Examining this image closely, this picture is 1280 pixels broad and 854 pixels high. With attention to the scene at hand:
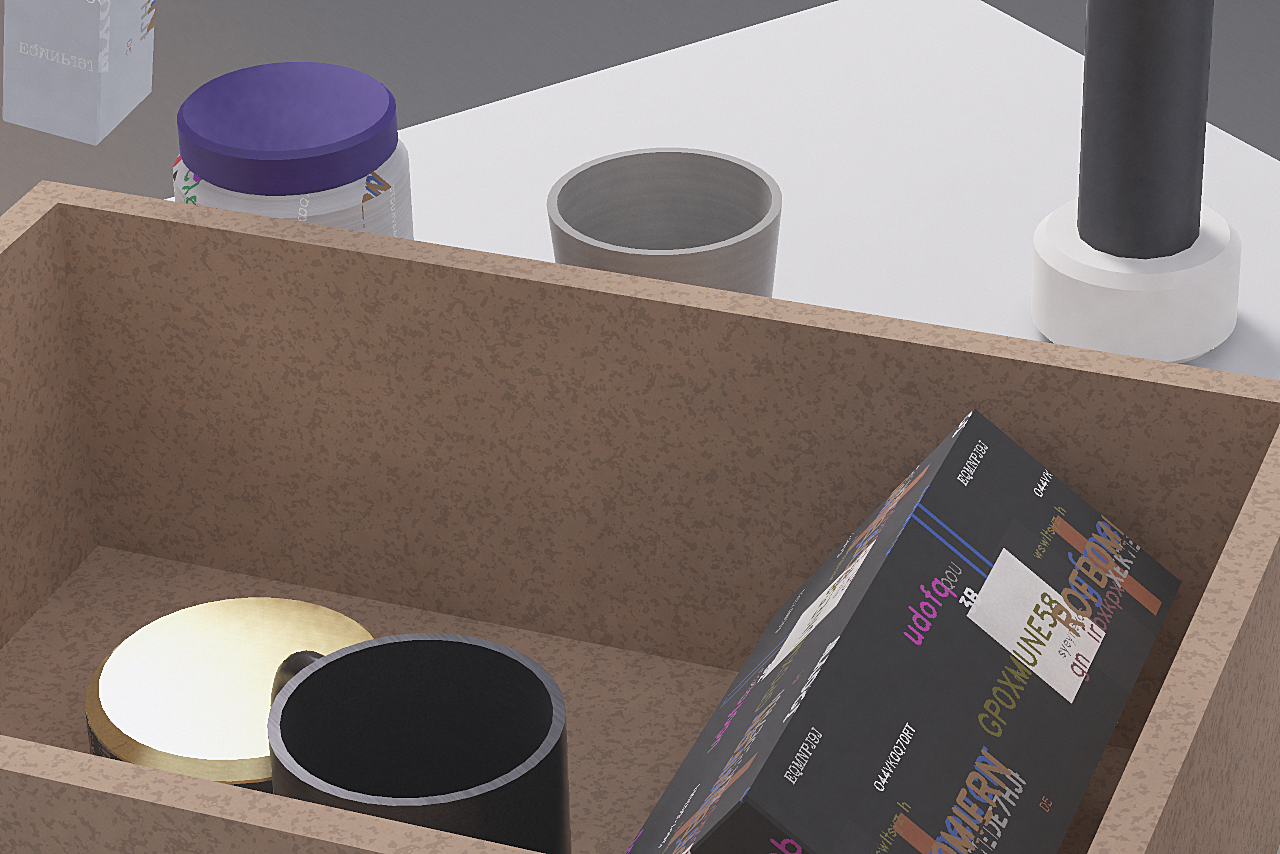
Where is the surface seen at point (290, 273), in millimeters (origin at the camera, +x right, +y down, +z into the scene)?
(-99, -43, 1020)

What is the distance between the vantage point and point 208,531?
3.539ft

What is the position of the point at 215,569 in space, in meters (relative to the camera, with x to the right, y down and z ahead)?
(-0.128, 0.043, 1.085)

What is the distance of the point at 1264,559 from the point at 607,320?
0.694ft

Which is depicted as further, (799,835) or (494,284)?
(494,284)

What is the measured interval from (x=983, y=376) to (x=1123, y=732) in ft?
0.372

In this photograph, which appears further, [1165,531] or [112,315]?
[112,315]

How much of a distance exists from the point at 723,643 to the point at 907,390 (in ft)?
0.352

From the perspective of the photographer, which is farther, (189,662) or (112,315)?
(112,315)

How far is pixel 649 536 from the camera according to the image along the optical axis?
1.020 meters

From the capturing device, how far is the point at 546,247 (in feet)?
4.150

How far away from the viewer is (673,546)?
1.018 metres

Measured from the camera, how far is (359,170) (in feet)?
3.566

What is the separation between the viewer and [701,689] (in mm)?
1025

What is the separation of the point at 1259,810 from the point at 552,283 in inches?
9.39

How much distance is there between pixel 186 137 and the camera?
108.9cm

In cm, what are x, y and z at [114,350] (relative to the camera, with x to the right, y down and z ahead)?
(-15.4, -2.2, 105.8)

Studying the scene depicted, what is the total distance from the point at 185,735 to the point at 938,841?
0.231 metres

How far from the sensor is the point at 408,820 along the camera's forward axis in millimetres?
833

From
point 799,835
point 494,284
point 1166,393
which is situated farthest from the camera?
point 494,284

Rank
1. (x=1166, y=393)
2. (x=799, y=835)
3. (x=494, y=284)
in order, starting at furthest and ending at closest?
(x=494, y=284) > (x=1166, y=393) > (x=799, y=835)

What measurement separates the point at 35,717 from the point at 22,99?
303mm

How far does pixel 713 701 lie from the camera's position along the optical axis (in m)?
1.020
